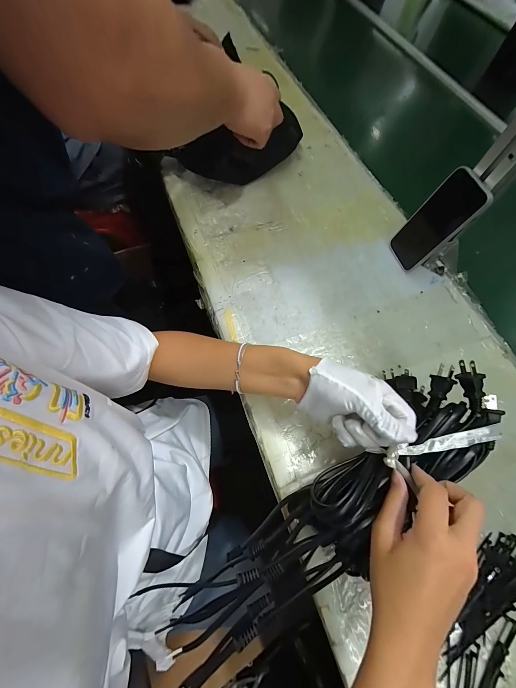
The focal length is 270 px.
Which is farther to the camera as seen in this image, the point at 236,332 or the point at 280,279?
the point at 280,279

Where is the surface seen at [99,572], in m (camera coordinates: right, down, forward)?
(-0.136, 0.196, 0.234)

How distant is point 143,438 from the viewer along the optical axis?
0.307 m

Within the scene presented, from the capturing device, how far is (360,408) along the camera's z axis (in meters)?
0.257

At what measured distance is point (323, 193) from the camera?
557 mm

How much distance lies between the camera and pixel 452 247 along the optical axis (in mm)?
472

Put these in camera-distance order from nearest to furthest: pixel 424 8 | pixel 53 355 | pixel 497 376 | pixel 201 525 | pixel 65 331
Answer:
pixel 53 355 → pixel 65 331 → pixel 497 376 → pixel 201 525 → pixel 424 8

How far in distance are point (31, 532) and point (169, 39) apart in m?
0.318

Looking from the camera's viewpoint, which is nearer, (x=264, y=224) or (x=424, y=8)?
(x=264, y=224)

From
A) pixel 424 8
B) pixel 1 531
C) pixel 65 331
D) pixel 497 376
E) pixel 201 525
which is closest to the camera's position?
pixel 1 531

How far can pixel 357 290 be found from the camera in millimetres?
460

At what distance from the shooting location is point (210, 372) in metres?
0.348

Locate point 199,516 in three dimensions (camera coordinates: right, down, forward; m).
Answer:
(-0.101, 0.298, 0.471)

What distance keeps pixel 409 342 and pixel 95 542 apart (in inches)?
18.04

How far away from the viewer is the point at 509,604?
302 mm

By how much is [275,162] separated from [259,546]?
0.651m

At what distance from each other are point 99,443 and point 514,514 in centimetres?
48.9

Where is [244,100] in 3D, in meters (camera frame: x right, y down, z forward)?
(-0.018, -0.333, 0.372)

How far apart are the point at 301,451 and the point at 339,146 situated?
660 millimetres

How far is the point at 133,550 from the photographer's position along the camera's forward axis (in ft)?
0.975

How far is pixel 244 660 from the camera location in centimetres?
66.0

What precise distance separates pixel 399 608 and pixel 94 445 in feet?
0.899

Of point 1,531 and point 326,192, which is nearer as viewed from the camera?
point 1,531
